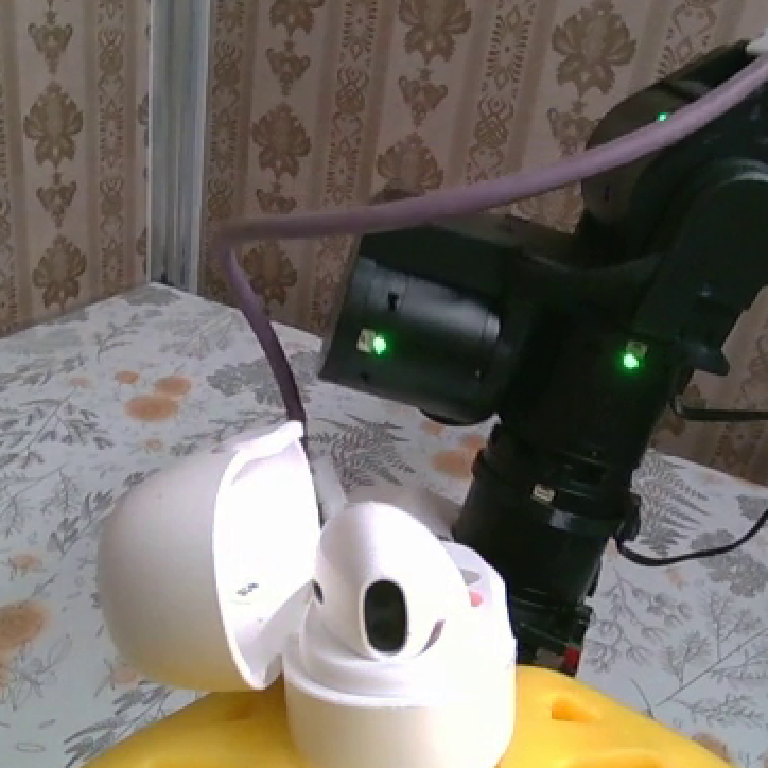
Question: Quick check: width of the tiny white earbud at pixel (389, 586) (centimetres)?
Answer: I'd put it at 1.2 cm.

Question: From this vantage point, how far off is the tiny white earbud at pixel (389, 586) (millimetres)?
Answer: Maybe 68 mm.

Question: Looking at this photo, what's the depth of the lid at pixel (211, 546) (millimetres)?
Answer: That's 66 mm.

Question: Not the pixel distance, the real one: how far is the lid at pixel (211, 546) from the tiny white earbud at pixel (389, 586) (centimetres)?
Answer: Looks like 1.5 cm.

